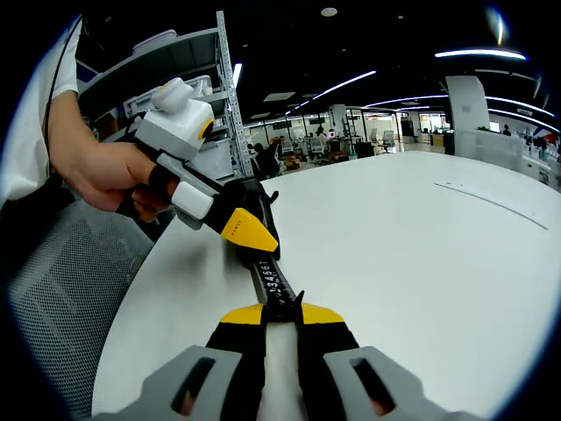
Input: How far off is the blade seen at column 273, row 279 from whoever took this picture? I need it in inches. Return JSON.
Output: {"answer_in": 5.6}
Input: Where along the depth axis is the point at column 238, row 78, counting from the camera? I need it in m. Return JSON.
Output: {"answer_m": 3.065}
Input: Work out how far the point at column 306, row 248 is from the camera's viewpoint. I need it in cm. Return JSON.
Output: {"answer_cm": 20.1}
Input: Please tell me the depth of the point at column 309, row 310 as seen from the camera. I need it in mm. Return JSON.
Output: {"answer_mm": 90}
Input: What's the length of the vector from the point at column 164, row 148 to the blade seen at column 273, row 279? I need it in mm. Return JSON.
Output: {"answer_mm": 154}
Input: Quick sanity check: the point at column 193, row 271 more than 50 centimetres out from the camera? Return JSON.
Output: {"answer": false}
